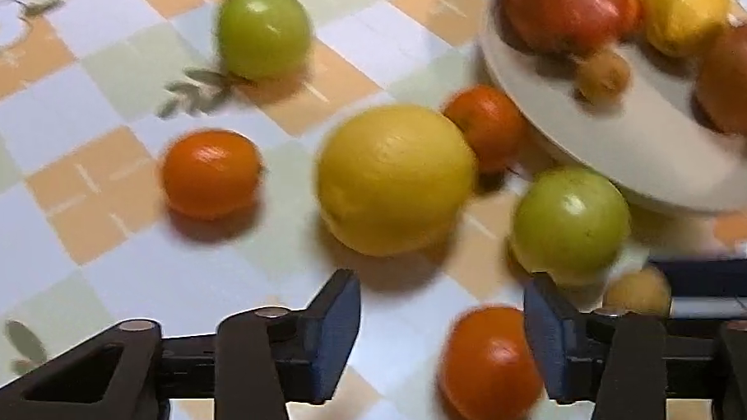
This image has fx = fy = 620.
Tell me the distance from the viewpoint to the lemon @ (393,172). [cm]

20.5

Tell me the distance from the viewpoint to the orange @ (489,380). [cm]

18.4

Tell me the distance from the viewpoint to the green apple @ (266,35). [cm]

26.4

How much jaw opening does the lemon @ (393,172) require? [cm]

5.9

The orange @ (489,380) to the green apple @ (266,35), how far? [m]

0.173

